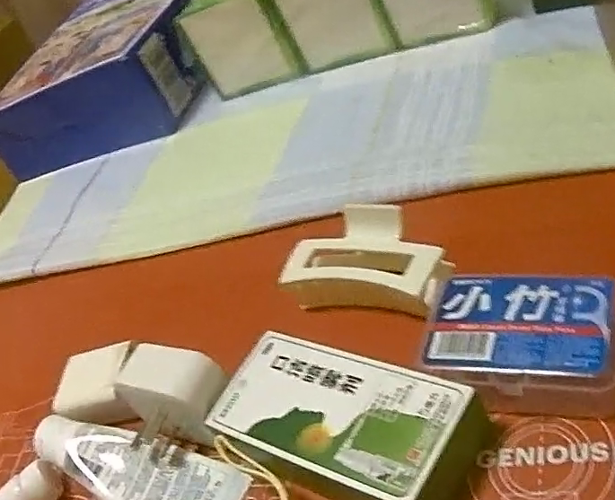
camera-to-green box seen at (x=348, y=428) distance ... 26 cm
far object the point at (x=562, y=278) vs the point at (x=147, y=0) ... the point at (x=147, y=0)
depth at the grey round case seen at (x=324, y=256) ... not in frame
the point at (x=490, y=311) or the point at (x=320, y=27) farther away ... the point at (x=320, y=27)
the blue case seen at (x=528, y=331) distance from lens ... 25 cm
